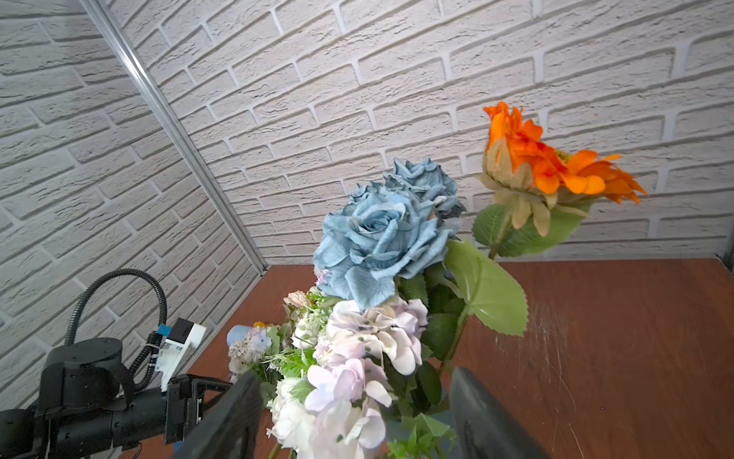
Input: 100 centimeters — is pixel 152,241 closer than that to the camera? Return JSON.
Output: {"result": true}
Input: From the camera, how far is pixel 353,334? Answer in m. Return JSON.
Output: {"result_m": 0.211}
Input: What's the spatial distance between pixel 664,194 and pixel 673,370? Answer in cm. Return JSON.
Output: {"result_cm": 28.5}
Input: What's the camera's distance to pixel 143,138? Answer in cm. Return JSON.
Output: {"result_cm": 75.5}
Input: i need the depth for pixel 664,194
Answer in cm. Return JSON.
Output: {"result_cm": 52.4}
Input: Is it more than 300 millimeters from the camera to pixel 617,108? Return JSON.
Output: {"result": true}
